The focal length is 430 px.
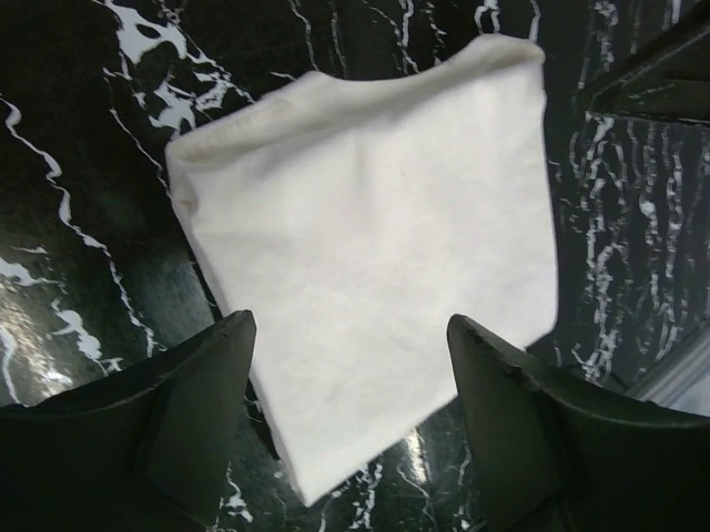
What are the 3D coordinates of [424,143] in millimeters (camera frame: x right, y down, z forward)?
(38, -72, 245)

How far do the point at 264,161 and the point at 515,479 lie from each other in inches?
6.43

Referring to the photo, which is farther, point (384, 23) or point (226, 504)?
point (226, 504)

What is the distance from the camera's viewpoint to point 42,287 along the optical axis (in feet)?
0.635

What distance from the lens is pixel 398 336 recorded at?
0.264 m

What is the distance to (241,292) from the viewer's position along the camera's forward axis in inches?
8.32

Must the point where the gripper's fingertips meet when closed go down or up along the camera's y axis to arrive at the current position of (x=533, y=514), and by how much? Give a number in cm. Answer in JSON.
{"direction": "down", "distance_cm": 2.8}

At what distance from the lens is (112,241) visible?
8.01 inches

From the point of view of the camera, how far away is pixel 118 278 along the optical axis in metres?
0.209

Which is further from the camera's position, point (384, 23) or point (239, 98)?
point (384, 23)

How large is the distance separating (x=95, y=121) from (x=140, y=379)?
15.2 cm

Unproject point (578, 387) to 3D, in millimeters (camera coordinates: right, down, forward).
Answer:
(45, 24, 87)

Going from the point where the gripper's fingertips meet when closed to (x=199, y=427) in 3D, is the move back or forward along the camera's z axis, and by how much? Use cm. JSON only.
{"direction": "back", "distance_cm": 5.0}

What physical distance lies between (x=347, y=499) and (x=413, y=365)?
13.7cm

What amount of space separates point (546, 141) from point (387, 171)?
7.18 inches

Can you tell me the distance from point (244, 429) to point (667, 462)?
0.254 meters

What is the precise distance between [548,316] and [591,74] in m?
0.205

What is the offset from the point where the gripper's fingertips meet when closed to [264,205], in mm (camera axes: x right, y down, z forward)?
(-42, -50, 56)

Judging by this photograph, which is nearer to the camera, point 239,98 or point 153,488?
point 153,488

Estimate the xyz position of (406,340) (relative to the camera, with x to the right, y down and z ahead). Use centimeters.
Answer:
(3.1, 4.4, 26.7)

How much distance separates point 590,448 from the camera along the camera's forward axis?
0.062 metres

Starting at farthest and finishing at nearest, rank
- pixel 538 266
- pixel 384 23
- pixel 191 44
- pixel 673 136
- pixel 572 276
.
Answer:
pixel 673 136
pixel 572 276
pixel 538 266
pixel 384 23
pixel 191 44

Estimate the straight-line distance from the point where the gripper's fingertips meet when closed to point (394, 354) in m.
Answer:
0.122

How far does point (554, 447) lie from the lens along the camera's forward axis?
73 millimetres

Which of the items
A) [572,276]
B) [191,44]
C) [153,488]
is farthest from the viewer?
[572,276]

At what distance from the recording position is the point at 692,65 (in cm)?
22.2

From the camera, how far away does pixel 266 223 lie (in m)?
0.210
